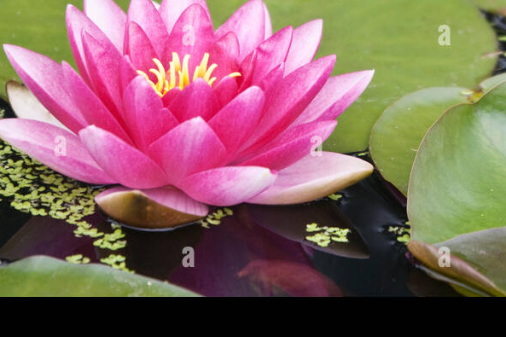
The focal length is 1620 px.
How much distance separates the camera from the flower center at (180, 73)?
507 millimetres
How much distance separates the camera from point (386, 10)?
589 millimetres
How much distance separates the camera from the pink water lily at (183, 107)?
494 millimetres
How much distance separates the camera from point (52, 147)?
505 millimetres
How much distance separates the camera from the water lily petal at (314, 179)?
506 millimetres
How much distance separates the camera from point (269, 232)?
508 millimetres
